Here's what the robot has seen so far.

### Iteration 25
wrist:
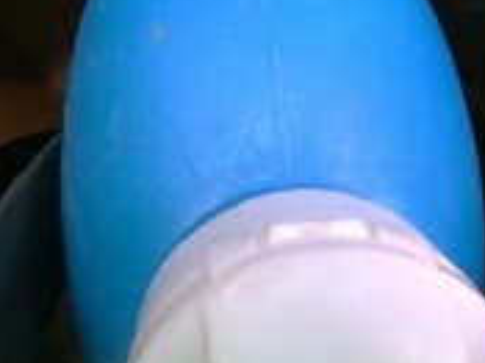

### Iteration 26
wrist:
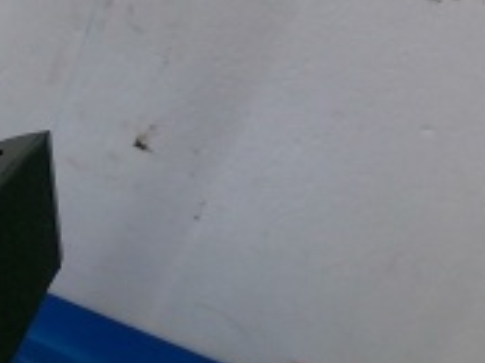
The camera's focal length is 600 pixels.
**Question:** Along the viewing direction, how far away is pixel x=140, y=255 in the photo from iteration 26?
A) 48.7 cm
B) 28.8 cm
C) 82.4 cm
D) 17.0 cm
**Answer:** B

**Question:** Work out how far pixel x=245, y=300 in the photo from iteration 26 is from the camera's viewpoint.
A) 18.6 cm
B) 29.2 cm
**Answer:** B

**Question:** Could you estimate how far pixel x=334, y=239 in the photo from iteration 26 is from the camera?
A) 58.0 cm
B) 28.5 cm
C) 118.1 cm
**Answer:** B

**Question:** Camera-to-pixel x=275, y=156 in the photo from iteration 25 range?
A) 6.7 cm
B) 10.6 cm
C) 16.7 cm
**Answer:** A

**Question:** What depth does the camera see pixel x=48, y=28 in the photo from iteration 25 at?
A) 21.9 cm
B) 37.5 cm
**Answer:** A

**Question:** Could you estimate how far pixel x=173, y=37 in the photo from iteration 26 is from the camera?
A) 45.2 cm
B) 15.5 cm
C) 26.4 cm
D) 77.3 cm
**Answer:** C

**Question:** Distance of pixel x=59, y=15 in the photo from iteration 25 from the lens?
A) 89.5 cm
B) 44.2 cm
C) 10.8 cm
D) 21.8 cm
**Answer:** D

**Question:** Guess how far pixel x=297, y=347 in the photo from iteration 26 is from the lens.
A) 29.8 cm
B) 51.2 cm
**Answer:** A

